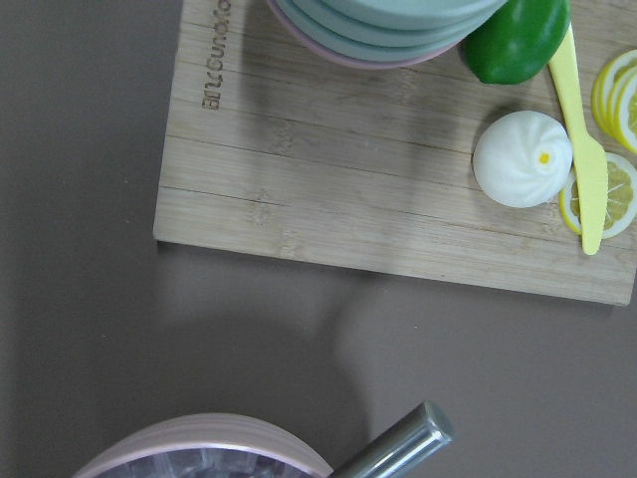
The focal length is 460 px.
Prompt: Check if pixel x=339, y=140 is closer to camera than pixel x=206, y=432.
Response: No.

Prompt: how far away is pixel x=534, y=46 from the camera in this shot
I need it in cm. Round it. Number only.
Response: 25

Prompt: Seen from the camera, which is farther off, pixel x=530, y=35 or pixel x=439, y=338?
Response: pixel x=439, y=338

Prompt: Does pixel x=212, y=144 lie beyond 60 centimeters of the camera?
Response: No.

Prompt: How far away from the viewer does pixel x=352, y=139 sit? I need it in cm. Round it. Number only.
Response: 29

